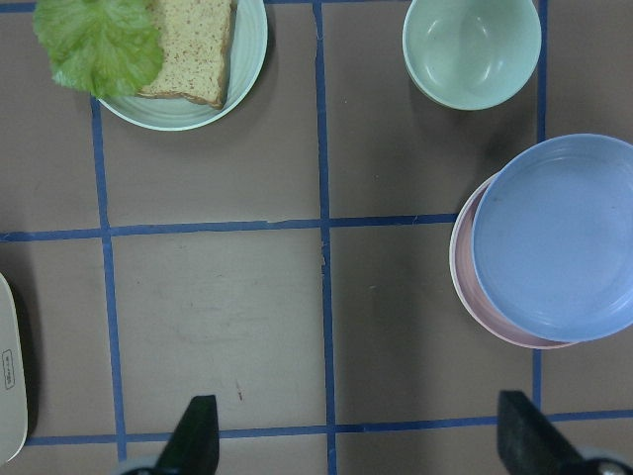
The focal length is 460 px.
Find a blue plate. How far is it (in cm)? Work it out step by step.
Location: (552, 227)
Edge pixels: (552, 139), (552, 338)
Size in pixels = 338 - 139 = 199 px
True size ~ 19.8 cm
Distance = focal length * true size / size in pixels = 460 * 19.8 / 199 = 45.8 cm
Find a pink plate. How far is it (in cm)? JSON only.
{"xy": [471, 294], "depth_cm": 50.0}
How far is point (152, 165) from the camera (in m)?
0.50
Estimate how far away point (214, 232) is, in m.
0.51
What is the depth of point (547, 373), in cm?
53.2
